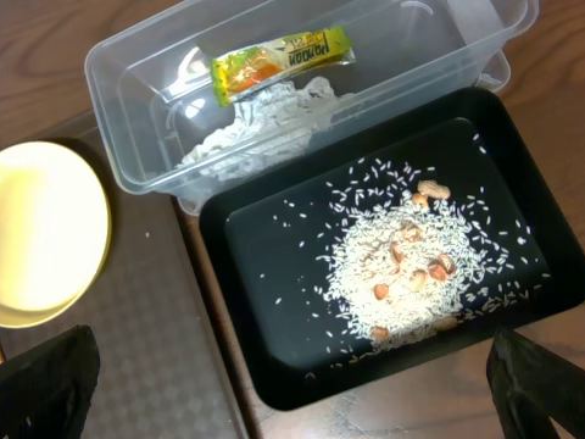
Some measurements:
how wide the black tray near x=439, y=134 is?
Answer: approx. 0.275m
